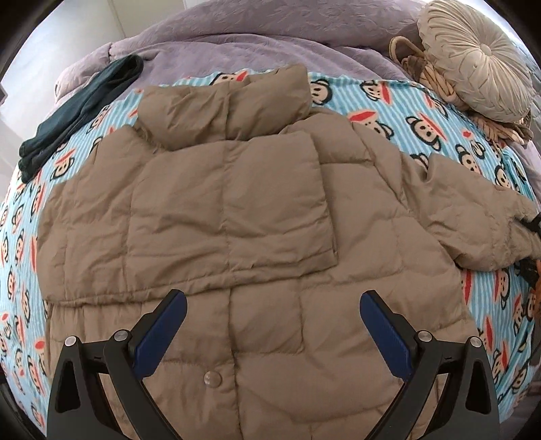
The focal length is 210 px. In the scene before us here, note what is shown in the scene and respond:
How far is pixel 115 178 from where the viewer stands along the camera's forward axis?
0.598ft

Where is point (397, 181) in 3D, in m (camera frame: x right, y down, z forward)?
(0.150, -0.057, 0.209)

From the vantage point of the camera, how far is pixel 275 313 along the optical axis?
0.528 ft

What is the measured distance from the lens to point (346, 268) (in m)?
0.175

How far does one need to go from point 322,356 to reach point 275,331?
0.148ft

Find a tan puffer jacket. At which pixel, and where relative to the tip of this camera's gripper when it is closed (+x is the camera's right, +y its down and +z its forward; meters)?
(236, 210), offset (-0.029, -0.051, 0.042)

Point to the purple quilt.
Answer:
(236, 40)

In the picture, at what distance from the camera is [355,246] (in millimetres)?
183

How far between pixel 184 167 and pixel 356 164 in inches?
7.34

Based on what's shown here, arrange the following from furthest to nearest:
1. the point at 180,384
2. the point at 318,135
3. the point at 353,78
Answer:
1. the point at 353,78
2. the point at 318,135
3. the point at 180,384

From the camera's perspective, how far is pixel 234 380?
136mm

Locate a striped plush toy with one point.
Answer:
(432, 81)

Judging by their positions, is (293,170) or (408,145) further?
(408,145)

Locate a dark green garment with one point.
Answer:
(78, 112)

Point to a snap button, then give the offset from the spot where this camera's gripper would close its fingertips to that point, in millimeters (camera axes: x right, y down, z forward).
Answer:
(211, 378), offset (-48, 88, 4)

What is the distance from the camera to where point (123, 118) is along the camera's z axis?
0.870ft

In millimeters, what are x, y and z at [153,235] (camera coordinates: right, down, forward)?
(-102, 5, 161)

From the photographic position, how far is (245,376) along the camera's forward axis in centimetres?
13.8

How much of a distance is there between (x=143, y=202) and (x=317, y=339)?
0.199 m

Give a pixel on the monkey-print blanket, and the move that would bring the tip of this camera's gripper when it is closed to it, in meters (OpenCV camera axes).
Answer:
(422, 122), offset (0.280, -0.232, 0.140)

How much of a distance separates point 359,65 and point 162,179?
1.572ft

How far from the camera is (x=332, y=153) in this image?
21.9cm

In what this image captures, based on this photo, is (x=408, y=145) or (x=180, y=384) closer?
(x=180, y=384)
